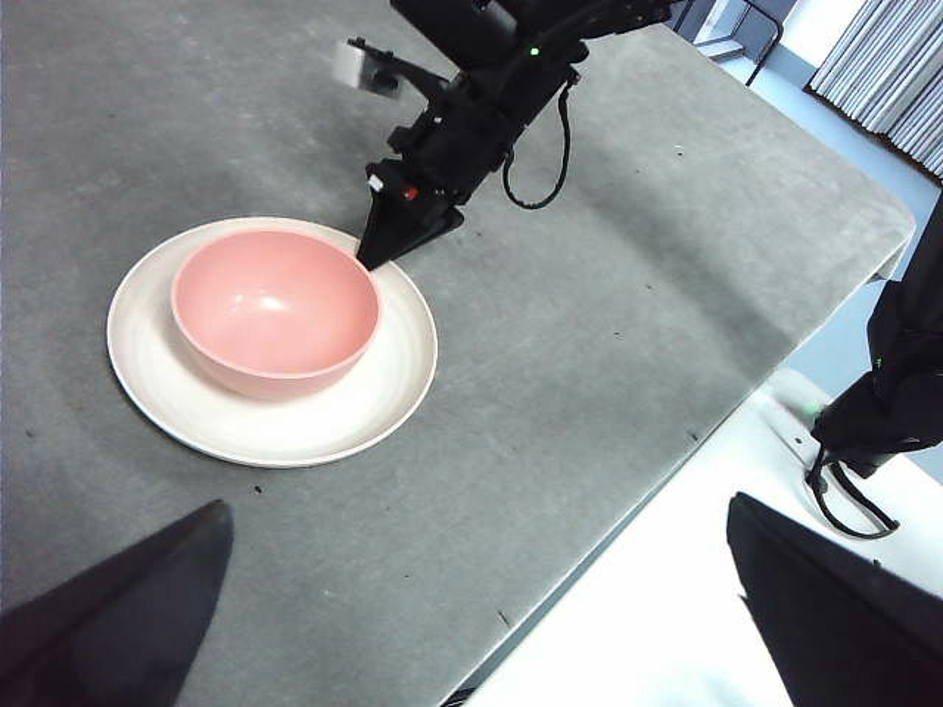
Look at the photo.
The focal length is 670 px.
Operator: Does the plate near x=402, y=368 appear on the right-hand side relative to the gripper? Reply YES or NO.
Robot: NO
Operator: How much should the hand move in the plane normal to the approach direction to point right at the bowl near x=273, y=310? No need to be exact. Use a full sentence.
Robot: Aligning the claw with the bowl near x=273, y=310 in the gripper frame takes 147 mm left and 64 mm down.
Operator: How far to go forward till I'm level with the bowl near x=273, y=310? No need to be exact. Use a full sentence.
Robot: The forward distance from the fingertips along the gripper's axis to the bowl is 344 mm.
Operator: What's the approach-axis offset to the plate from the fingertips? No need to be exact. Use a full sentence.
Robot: Ignoring sideways offset, the plate is ahead of the fingertips along the gripper's pointing direction by 325 mm.
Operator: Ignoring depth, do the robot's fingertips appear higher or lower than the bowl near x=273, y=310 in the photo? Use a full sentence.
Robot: In the photo, the robot's fingertips appear lower than the bowl near x=273, y=310.
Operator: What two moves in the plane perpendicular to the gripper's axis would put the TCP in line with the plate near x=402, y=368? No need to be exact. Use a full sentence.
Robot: Aligning the claw with the plate near x=402, y=368 in the tool frame takes 56 mm left and 101 mm down.
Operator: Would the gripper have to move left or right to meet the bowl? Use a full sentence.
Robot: With respect to the fingers, the bowl is located on the left.
